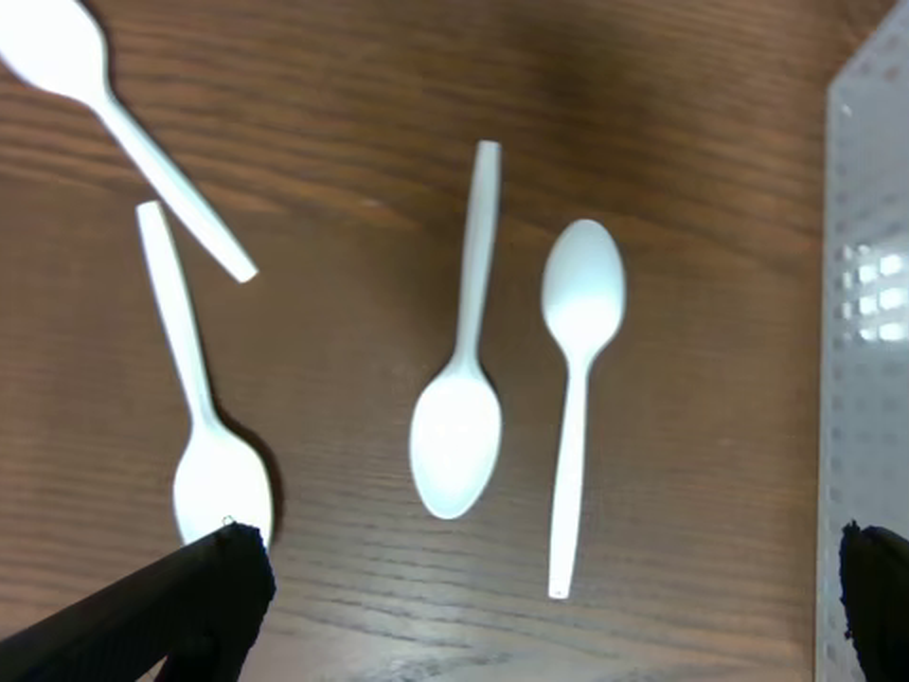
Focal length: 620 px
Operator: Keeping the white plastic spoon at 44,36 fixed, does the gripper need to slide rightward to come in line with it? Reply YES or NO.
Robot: NO.
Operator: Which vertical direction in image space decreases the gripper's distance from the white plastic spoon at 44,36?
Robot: Up.
